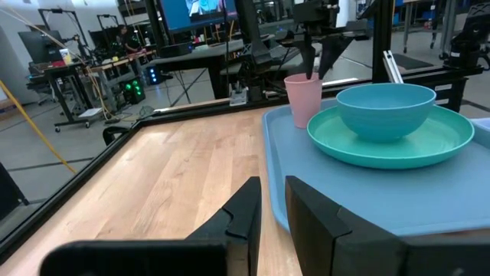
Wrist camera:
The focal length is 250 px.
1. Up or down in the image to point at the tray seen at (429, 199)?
Down
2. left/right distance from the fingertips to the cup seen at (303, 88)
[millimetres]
Right: 105 millimeters
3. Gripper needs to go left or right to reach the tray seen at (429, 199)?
Right
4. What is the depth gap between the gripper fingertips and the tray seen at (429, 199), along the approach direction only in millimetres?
164 millimeters
